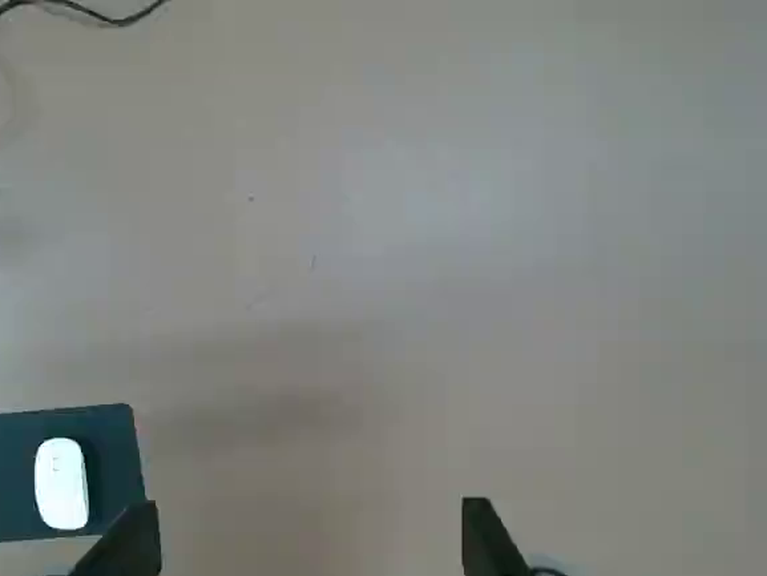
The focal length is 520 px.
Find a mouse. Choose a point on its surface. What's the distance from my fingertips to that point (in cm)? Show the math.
Where the fingertips would meet: at (315, 502), depth ≈ 15.6 cm
Mouse: at (59, 459), depth ≈ 59.6 cm
Forward = object depth − fingertip depth = 59.6 − 15.6 = 44.0 cm
Right of the fingertips ≈ -32.3 cm
Down from the fingertips ≈ 10.6 cm
Straight-line distance = √(forward² + right² + down²) = √(44.0² + (-32.3)² + 10.6²) = 55.6 cm
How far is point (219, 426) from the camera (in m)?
0.615
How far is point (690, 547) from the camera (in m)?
0.621
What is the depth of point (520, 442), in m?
0.608
